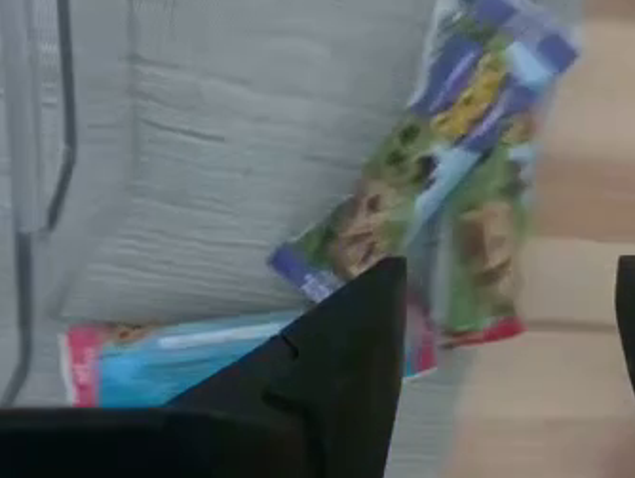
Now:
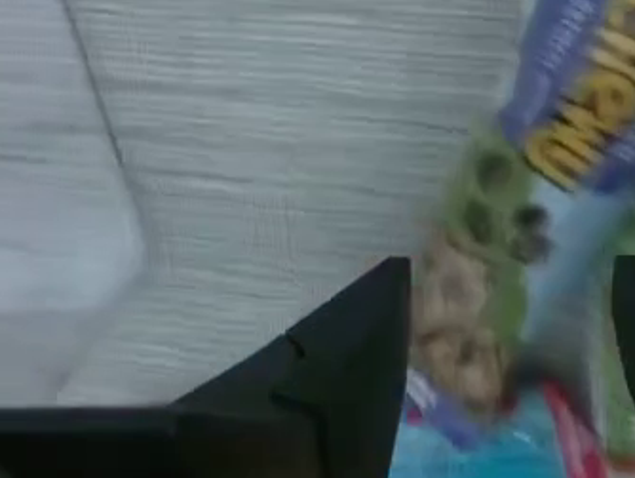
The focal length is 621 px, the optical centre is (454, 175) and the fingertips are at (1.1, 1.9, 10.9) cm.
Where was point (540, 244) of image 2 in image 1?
[427, 180]
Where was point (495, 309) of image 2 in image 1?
[394, 216]
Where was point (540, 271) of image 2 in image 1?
[424, 195]
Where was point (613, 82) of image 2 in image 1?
[479, 91]
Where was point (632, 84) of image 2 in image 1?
[487, 93]
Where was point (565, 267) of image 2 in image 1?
[441, 191]
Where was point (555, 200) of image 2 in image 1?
[440, 153]
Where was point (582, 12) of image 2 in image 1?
[470, 56]
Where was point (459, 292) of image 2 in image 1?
[376, 205]
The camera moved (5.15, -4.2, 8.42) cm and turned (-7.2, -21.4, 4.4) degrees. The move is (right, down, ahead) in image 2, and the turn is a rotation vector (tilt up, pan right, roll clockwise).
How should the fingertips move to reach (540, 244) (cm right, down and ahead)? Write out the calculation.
Match in image 1: (427, 180)
Lens distortion: small
Corrected for the turn = (427, 180) rotated by (7.2, 21.4, -4.4) degrees = (665, 92)
Parallax in y = 92 - 244 = -152 px
Pixels from centre = 92 - 175 = -83 px
Depth = (focal length · move down - pixels from centre · move ahead) / parallax = (621 · (-4.2) - (-83) · 8.42) / (-152) = (-2608.2 - (-698.86)) / (-152) = -1909.34 / (-152) = 12.6 cm
Right of the camera = (x - centre x) · depth / focal length = (540 - 454) · 12.6 / 621 = 1.7 cm
Down from the camera = (y - centre y) · depth / focal length = (244 - 175) · 12.6 / 621 = 1.4 cm
Offset = (right, down, depth) - fingertips = (1.7, 1.4, 12.6) - (1.1, 1.9, 10.9) = (0.6, -0.5, 1.7) cm
Is that point where the fingertips would close? no
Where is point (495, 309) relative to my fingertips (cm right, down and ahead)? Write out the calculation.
Match in image 1: (394, 216)
Lens distortion: small
Corrected for the turn = (394, 216) rotated by (7.2, 21.4, -4.4) degrees = (631, 132)
Parallax in y = 132 - 309 = -177 px
Pixels from centre = 132 - 175 = -43 px
Depth = (focal length · move down - pixels from centre · move ahead) / parallax = (621 · (-4.2) - (-43) · 8.42) / (-177) = (-2608.2 - (-362.06)) / (-177) = -2246.14 / (-177) = 12.7 cm
Right of the camera = (x - centre x) · depth / focal length = (495 - 454) · 12.7 / 621 = 0.8 cm
Down from the camera = (y - centre y) · depth / focal length = (309 - 175) · 12.7 / 621 = 2.7 cm
Offset = (right, down, depth) - fingertips = (0.8, 2.7, 12.7) - (1.1, 1.9, 10.9) = (-0.3, 0.8, 1.8) cm
Is that point where the fingertips would close? maybe
